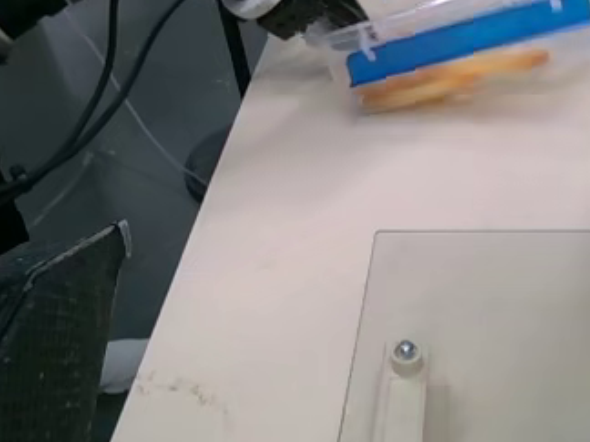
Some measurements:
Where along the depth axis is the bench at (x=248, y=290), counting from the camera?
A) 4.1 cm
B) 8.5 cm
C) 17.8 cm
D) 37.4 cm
D
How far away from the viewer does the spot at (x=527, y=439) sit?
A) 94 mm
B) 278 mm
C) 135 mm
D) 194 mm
B
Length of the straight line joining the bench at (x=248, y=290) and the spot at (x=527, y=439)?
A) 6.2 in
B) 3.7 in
A
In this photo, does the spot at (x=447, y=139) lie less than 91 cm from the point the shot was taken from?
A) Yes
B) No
A
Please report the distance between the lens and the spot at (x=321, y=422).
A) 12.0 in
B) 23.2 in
A
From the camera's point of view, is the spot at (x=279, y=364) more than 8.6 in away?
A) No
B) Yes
B
